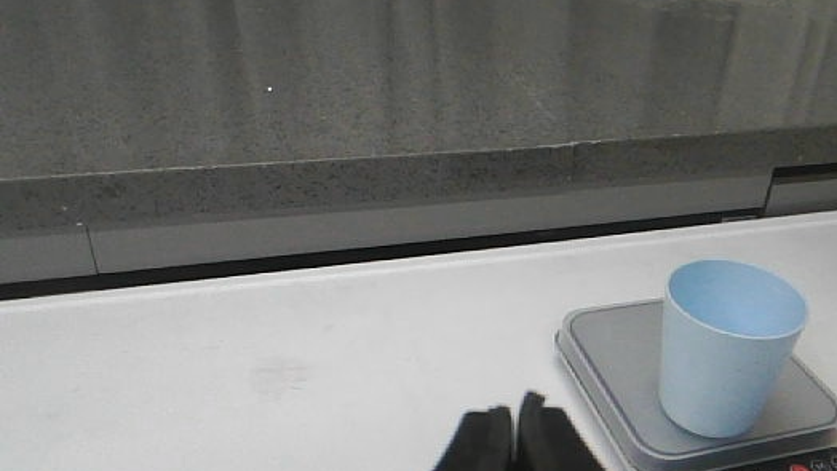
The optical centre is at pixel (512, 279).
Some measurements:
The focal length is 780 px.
Output the position of the cup relative to the camera: x, y, z in inches, axes x forward, y right, z down.
(18.4, 5.1, 0.8)
